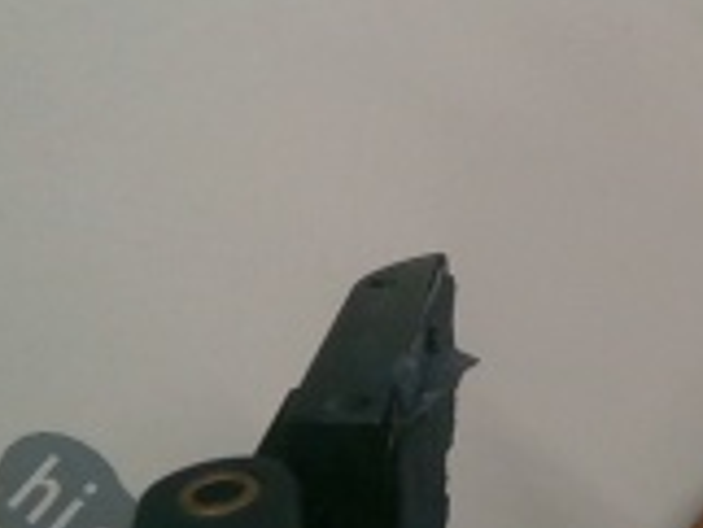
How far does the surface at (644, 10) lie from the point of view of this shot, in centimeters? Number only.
19.8

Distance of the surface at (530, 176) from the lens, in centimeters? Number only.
18.4

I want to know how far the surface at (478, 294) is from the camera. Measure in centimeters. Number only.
17.3

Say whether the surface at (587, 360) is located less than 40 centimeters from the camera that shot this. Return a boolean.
true

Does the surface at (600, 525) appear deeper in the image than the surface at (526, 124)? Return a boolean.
false

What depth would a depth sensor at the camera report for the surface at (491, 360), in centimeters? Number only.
16.7

